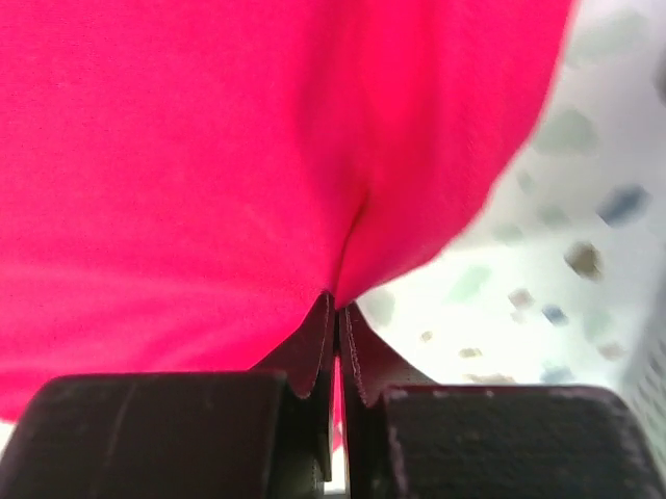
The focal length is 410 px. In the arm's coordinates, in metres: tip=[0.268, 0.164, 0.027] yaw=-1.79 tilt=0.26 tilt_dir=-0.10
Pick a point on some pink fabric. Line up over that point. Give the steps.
Pink fabric: at (209, 156)
Going straight down, the gripper lands at: (338, 281)
Gap right in the picture ≈ -0.042 m
Gap up in the picture ≈ 0.051 m
Picture right, in the arm's axes = (cos(yaw), sin(yaw)) = (cos(-1.79), sin(-1.79)) = (-0.217, -0.976)
Picture up, in the arm's axes = (-sin(yaw), cos(yaw)) = (0.976, -0.217)
Move = gap right × picture right + gap up × picture up = -0.042 × (-0.217, -0.976) + 0.051 × (0.976, -0.217) = (0.059, 0.030) m
Goal = tip + move = (0.268, 0.164) + (0.059, 0.030) = (0.327, 0.194) m
Distance to move = √(0.059² + 0.030²) = 0.066 m
Lined up already (within 0.02 m)? 0.066 ≥ 0.02, so no
